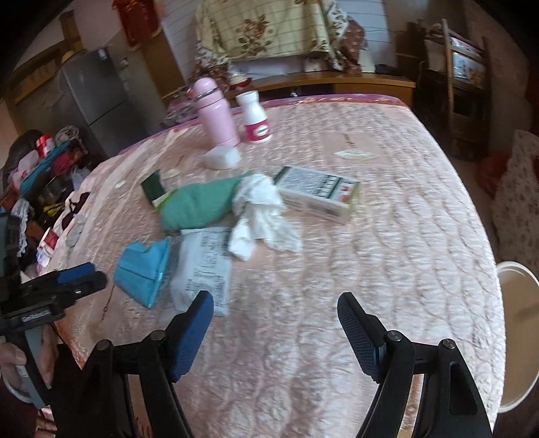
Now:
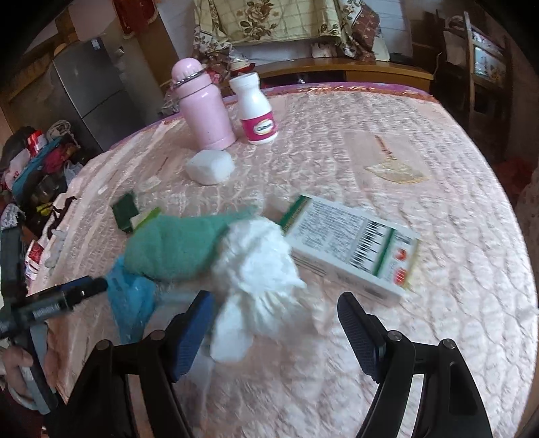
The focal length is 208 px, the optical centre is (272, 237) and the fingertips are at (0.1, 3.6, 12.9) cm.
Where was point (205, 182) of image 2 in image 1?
[220, 167]
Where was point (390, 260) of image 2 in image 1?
[338, 191]
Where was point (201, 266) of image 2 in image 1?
[223, 207]
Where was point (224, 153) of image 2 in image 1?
[233, 148]
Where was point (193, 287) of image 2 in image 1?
[214, 226]
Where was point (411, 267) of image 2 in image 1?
[352, 195]
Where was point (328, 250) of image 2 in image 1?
[300, 189]
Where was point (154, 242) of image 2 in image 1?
[188, 201]
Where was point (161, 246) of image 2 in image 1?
[194, 202]
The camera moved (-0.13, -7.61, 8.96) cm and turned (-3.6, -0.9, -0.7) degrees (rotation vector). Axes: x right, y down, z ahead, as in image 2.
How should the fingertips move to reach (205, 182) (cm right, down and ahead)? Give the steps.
Match in image 1: (220, 167)
Lens distortion: too large to triangulate
Depth ≈ 25.2 cm
Right of the camera ≈ -8.6 cm
Down from the camera ≈ -7.1 cm
From the fingertips = (right, down, depth) − fingertips = (-8.6, -7.1, 25.2) − (0.1, 3.6, 12.9) = (-8.7, -10.7, 12.3) cm
Between the fingers? no
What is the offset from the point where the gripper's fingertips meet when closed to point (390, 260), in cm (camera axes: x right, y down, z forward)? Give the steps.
Match in image 1: (338, 191)
Lens distortion: too large to triangulate
Depth ≈ 11.7 cm
Right of the camera ≈ 7.5 cm
Down from the camera ≈ 1.5 cm
From the fingertips = (right, down, depth) − fingertips = (7.5, 1.5, 11.7) − (0.1, 3.6, 12.9) = (7.4, -2.1, -1.2) cm
Between the fingers? no
